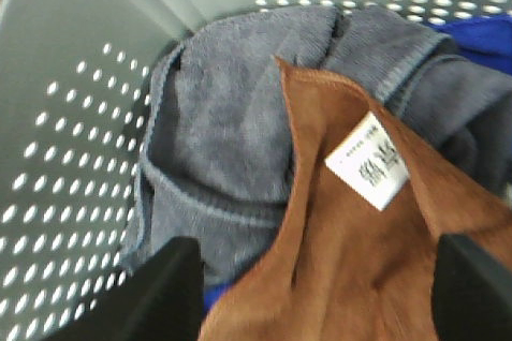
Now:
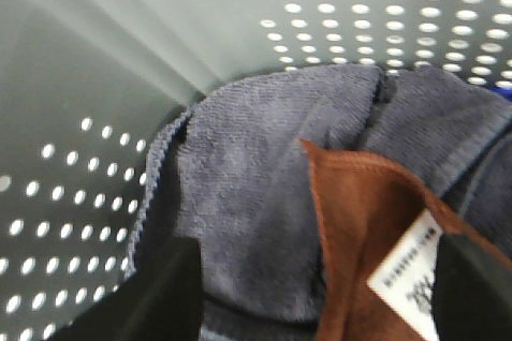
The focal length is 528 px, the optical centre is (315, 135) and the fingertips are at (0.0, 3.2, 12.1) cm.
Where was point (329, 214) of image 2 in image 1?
[297, 115]
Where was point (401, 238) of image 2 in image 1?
[352, 133]
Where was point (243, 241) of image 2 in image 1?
[230, 145]
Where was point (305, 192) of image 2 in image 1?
[278, 105]
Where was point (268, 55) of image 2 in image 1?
out of view
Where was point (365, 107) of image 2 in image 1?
[325, 39]
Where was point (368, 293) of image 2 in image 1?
[327, 174]
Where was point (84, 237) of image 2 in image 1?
[105, 141]
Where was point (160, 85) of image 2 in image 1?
[159, 22]
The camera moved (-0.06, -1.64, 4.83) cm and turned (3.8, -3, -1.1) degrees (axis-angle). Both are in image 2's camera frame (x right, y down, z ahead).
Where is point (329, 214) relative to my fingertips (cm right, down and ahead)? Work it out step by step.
In image 1: (297, 115)
Lens distortion: small
Corrected for the turn = (297, 115) rotated by (-3.8, 3, 1.1) degrees = (325, 150)
Parallax in y = 150 − 214 = -64 px
Pixels from centre = 150 − 135 = 15 px
Depth = (focal length × move down − pixels from centre × move ahead) / parallax = (528 × (-1.64) − 15 × 4.83) / (-64) = (-865.92 − 72.45) / (-64) = -938.37 / (-64) = 14.7 cm
Right of the camera = (x − centre x) × depth / focal length = (329 − 315) × 14.7 / 528 = 0.4 cm
Down from the camera = (y − centre y) × depth / focal length = (214 − 135) × 14.7 / 528 = 2.2 cm
Offset = (right, down, depth) − fingertips = (0.4, 2.2, 14.7) − (0.0, 3.2, 12.1) = (0.4, -1.0, 2.6) cm
If I closed now, would that point be between the fingertips? no
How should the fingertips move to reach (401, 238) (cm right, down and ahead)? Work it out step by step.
In image 1: (352, 133)
Lens distortion: small
Corrected for the turn = (352, 133) rotated by (-3.8, 3, 1.1) degrees = (380, 169)
Parallax in y = 169 − 238 = -69 px
Pixels from centre = 169 − 135 = 34 px
Depth = (focal length × move down − pixels from centre × move ahead) / parallax = (528 × (-1.64) − 34 × 4.83) / (-69) = (-865.92 − 164.22) / (-69) = -1030.14 / (-69) = 14.9 cm
Right of the camera = (x − centre x) × depth / focal length = (401 − 315) × 14.9 / 528 = 2.4 cm
Down from the camera = (y − centre y) × depth / focal length = (238 − 135) × 14.9 / 528 = 2.9 cm
Offset = (right, down, depth) − fingertips = (2.4, 2.9, 14.9) − (0.0, 3.2, 12.1) = (2.4, -0.3, 2.8) cm
If I closed now, would that point be between the fingertips? no
